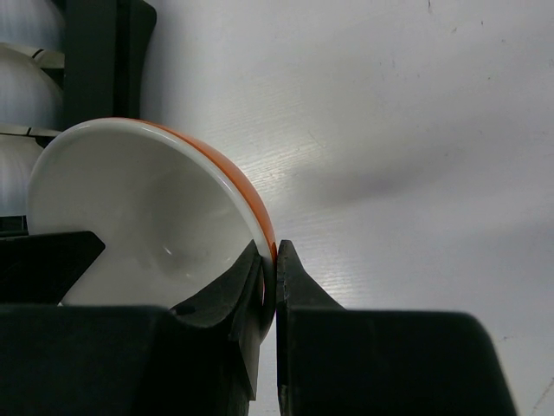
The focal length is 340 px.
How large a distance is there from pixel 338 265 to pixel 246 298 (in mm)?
240

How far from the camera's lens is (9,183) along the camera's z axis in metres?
0.27

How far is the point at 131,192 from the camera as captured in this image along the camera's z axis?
0.556 feet

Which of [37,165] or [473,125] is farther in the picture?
[473,125]

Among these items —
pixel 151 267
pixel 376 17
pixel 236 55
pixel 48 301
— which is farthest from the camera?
pixel 236 55

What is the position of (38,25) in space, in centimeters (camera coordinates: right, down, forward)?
(-19.9, -14.6, 27.3)

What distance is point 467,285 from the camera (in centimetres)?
28.1

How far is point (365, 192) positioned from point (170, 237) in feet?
0.59

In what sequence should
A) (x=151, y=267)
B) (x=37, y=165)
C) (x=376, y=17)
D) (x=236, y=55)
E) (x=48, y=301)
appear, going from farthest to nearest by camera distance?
(x=236, y=55) > (x=376, y=17) > (x=151, y=267) > (x=48, y=301) > (x=37, y=165)

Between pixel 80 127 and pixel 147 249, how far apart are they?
0.08 meters

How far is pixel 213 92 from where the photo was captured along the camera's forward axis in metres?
0.35

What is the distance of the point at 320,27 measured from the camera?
12.07 inches

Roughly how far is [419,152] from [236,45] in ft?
0.67

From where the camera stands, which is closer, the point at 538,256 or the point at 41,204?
the point at 41,204

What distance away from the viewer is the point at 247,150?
0.34m

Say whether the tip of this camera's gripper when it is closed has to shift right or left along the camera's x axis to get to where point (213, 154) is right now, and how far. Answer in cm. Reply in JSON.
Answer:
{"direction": "left", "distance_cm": 2.2}

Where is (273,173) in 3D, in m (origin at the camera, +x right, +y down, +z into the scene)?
(-0.010, -0.032, 0.331)

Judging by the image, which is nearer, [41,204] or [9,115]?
[41,204]

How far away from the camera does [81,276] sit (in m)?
0.17

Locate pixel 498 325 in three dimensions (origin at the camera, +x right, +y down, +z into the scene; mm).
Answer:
(175, 97, 275)

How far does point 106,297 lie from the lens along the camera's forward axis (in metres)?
0.17

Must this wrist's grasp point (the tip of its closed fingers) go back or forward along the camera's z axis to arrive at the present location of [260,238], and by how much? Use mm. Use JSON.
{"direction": "back", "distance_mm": 29}

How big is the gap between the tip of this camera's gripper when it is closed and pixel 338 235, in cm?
17.4

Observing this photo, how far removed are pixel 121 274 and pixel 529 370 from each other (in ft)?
1.02

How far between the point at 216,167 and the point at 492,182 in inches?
9.59

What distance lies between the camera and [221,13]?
33.8 centimetres

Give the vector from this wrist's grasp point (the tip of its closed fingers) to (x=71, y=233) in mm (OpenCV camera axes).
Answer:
(-96, -5, 12)
